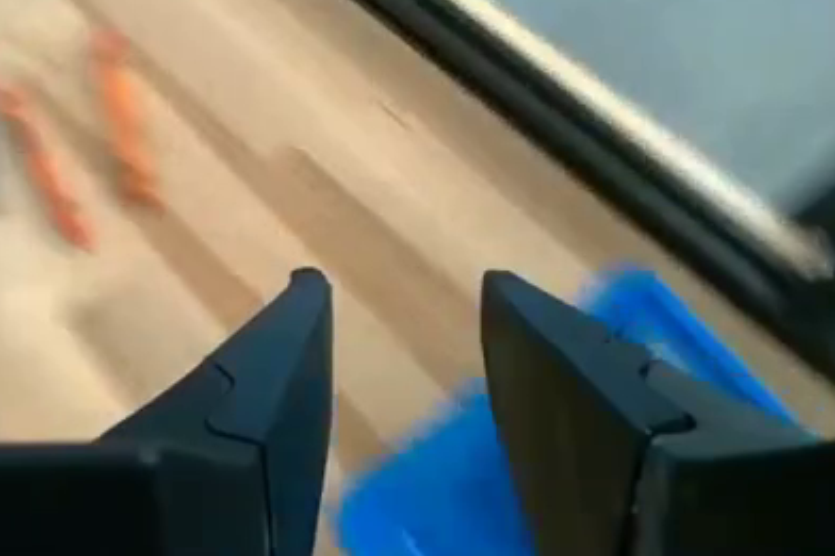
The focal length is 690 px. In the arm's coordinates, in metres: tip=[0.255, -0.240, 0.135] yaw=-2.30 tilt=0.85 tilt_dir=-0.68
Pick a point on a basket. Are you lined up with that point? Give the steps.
Basket: pixel (393, 491)
Going straight down, the gripper lands at: (405, 433)
Offset right in the picture ≈ -0.005 m
Offset up in the picture ≈ -0.023 m
Picture right, in the arm's axes = (cos(yaw), sin(yaw)) = (cos(-2.30), sin(-2.30)) = (-0.666, -0.746)
Picture up, in the arm's axes = (-sin(yaw), cos(yaw)) = (0.746, -0.666)
Move = offset right * picture right + offset up * picture up = -0.005 * (-0.666, -0.746) + (-0.023) * (0.746, -0.666) = (-0.014, 0.019) m
Target = tip + move = (0.255, -0.240) + (-0.014, 0.019) = (0.241, -0.221) m
Distance to move = sqrt((-0.014)^2 + 0.019^2) = 0.024 m
Lined up (within 0.02 m)? 0.024 >= 0.02, so no
